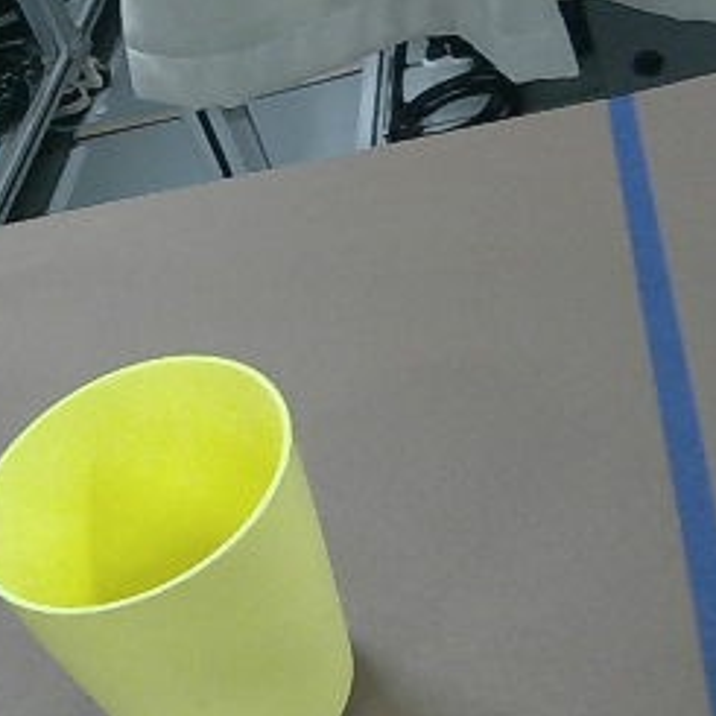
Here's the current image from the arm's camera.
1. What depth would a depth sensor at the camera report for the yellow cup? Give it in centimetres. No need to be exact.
It's roughly 35 cm from the lens.
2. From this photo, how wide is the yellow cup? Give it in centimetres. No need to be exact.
Around 7 cm, I'd say.
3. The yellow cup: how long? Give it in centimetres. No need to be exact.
I'd put the yellow cup at 10 cm.
